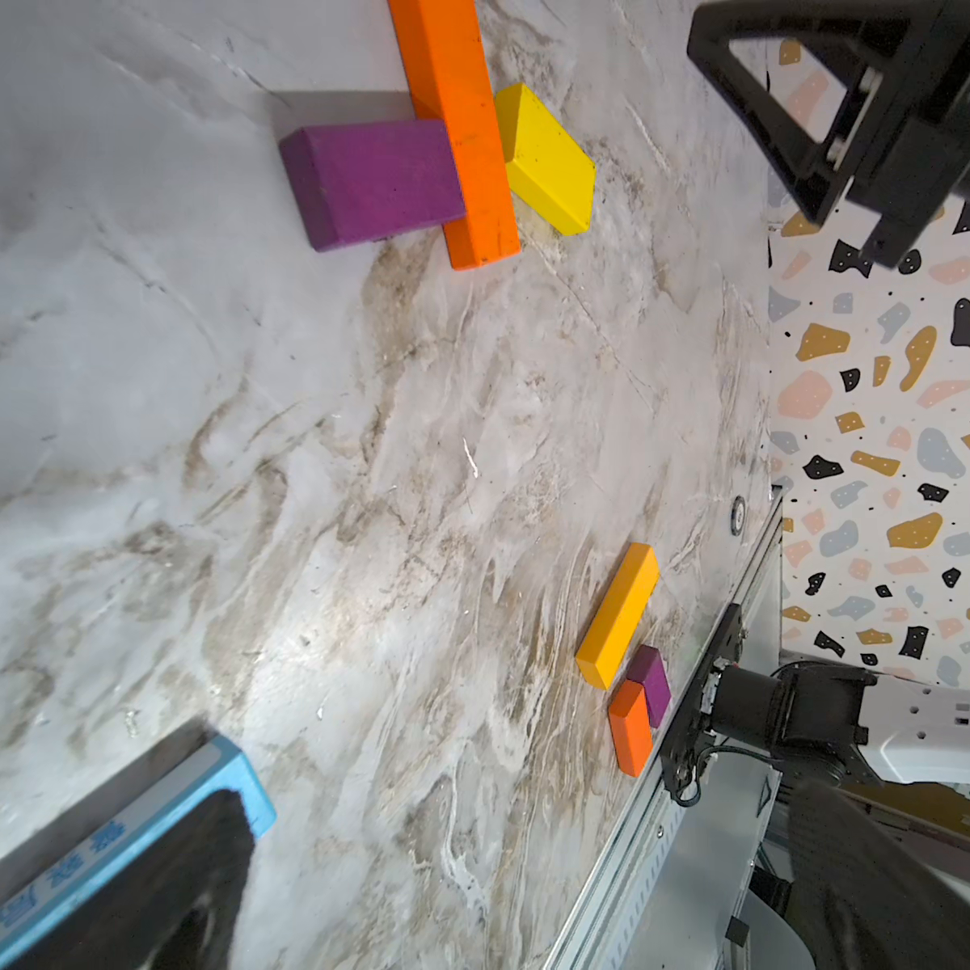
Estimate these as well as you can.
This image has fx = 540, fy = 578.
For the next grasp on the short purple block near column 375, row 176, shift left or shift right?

Left.

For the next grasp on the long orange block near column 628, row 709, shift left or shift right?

Right.

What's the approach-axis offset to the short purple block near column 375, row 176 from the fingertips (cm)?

13.0 centimetres.

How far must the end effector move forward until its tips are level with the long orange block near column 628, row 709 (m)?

0.209 metres.

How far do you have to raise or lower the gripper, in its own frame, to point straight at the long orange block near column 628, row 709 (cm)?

Down by 19.7 centimetres.

